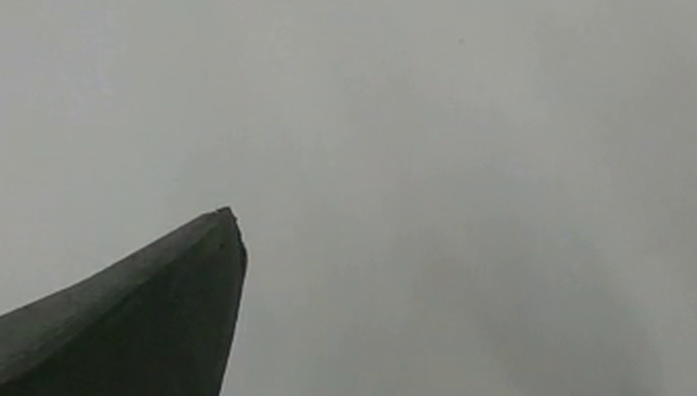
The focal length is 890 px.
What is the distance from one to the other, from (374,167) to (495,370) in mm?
65

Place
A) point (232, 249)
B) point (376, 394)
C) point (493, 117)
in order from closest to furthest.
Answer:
point (232, 249)
point (376, 394)
point (493, 117)

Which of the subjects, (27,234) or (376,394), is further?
(27,234)

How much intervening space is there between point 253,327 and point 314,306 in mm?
16

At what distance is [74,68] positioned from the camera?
0.274 m

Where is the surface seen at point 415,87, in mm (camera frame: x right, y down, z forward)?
(20, -32, 257)

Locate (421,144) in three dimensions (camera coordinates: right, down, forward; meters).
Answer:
(0.021, -0.015, 0.248)

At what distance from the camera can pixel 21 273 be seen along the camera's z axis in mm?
246

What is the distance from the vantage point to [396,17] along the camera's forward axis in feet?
0.882

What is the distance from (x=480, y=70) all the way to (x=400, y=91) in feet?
0.080

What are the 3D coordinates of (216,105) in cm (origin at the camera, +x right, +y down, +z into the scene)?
(-3.7, -2.7, 26.2)

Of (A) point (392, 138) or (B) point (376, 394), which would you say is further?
(A) point (392, 138)

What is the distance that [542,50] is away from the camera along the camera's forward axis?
0.844 feet

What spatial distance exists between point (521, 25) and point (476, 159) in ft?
0.158

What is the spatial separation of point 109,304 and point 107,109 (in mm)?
167

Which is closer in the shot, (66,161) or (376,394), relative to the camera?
(376,394)

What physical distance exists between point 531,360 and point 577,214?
42 mm

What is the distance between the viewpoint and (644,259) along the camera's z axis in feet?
0.739

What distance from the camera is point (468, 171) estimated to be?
0.797ft

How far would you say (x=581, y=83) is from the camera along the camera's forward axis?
0.251m

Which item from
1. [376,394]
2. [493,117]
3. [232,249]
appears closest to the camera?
[232,249]

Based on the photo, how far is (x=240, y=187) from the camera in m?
0.249

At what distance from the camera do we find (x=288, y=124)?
0.257m
